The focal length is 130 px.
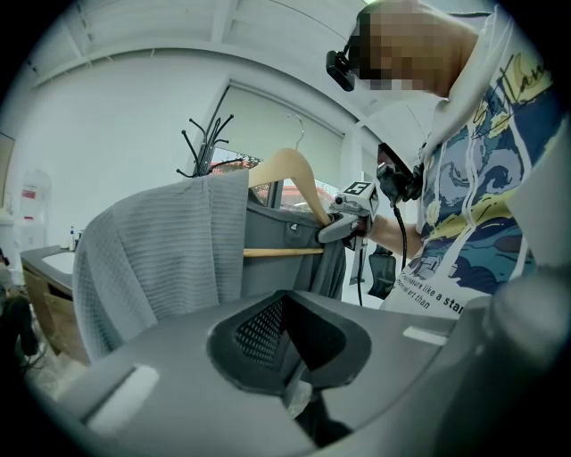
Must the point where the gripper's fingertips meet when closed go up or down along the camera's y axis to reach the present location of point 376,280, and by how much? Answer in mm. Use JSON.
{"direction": "down", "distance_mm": 694}

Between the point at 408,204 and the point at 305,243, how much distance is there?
3359mm

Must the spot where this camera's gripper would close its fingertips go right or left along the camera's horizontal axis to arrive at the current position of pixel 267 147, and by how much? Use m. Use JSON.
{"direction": "left", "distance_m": 0.176}

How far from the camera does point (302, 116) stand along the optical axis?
1.30 m

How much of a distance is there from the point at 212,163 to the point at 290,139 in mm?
807

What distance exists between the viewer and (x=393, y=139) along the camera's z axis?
151.9 cm

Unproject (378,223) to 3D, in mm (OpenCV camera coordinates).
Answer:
(244, -9, 310)

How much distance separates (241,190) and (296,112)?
1718mm

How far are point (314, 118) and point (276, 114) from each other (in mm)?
502

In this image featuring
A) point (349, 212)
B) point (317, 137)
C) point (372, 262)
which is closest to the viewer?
point (349, 212)

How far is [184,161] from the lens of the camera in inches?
29.20

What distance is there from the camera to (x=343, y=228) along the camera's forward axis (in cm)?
24.7

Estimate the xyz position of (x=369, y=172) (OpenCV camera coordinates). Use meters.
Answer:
(1.317, -0.848, 1.807)

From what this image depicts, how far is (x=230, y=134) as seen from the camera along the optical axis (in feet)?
3.33

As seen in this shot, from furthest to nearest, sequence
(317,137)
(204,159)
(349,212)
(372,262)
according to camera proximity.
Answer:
(372,262) > (317,137) > (204,159) > (349,212)

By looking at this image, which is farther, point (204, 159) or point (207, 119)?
point (207, 119)

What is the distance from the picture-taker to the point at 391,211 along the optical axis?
1.84 metres

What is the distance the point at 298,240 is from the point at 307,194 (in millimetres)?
77

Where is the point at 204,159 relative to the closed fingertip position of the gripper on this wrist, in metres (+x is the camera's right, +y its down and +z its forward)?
(-0.443, -0.423, 0.513)

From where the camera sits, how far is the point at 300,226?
0.22 meters

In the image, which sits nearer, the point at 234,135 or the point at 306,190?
the point at 306,190

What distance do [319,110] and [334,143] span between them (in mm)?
447

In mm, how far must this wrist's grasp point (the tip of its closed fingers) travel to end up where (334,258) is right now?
192

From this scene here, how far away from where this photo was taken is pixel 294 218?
215mm

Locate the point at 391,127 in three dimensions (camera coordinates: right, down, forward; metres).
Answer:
(1.484, -1.400, 1.325)

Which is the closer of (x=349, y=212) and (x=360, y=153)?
(x=349, y=212)

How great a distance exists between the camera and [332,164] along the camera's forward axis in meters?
1.51
